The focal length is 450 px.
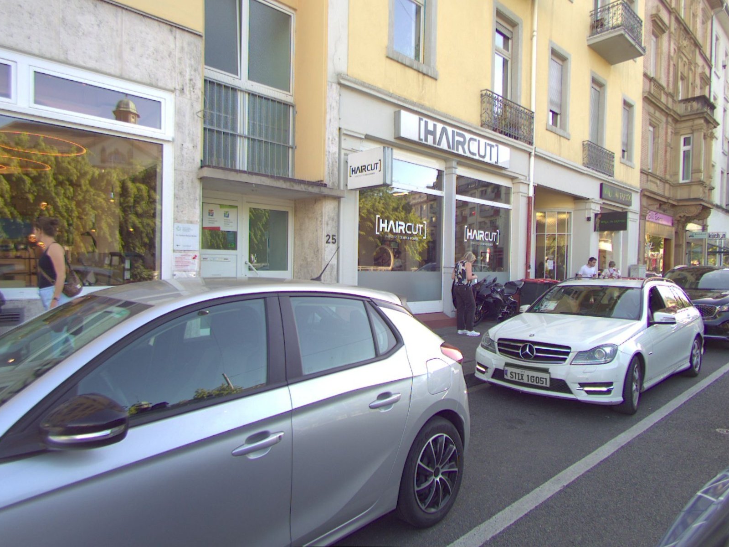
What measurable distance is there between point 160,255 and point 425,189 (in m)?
5.73

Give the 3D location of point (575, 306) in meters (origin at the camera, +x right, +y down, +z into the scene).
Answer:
(3.21, 0.49, 7.04)

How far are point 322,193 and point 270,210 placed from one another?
5.67 ft

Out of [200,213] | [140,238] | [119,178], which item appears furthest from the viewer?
[119,178]

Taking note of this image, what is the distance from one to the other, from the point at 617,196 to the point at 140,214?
626 inches

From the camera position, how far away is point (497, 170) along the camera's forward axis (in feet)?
38.2

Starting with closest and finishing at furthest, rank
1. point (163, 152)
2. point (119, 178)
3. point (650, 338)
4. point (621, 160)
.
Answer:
1. point (650, 338)
2. point (163, 152)
3. point (119, 178)
4. point (621, 160)

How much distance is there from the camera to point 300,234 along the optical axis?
321 inches

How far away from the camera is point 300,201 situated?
26.8ft

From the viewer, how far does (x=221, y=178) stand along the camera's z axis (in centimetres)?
638

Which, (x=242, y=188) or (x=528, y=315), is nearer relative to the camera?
(x=528, y=315)

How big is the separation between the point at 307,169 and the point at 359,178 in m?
0.96

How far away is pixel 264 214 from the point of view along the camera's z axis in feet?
30.1

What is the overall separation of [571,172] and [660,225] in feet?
28.6

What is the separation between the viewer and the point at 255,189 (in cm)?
725

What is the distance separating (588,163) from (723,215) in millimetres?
20933

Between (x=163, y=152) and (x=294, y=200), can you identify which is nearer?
(x=163, y=152)

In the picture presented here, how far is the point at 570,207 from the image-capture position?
615 inches

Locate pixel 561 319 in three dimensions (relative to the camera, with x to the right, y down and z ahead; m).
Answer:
(2.37, 0.53, 5.57)

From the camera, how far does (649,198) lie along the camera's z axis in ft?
61.8

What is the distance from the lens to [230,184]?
6997mm

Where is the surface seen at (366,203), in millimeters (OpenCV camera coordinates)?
(49, -2317, 15383)

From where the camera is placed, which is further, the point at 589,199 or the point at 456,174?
the point at 589,199
